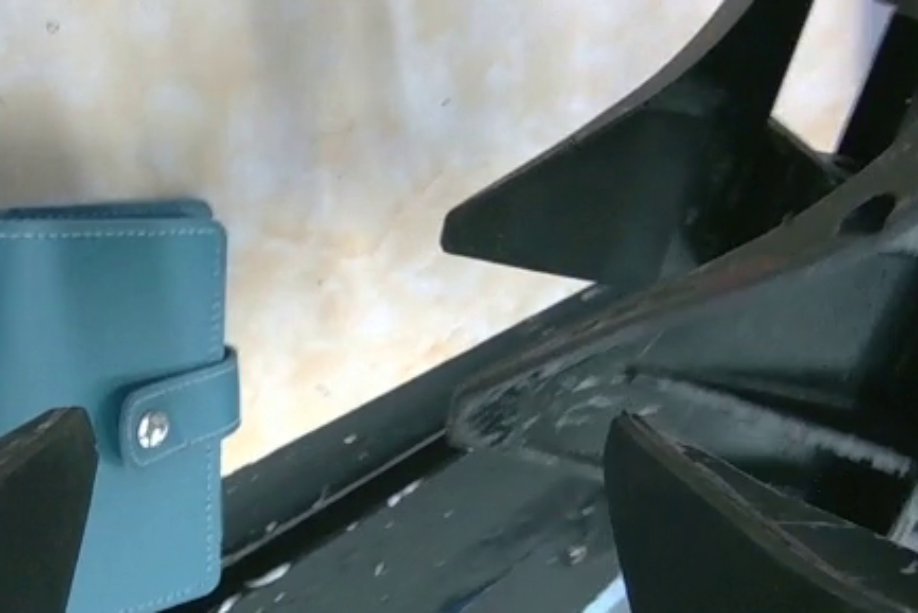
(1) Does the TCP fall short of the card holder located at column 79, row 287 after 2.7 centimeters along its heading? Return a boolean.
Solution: true
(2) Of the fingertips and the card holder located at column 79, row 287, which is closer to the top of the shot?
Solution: the card holder located at column 79, row 287
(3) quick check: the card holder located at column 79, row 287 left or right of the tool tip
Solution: left
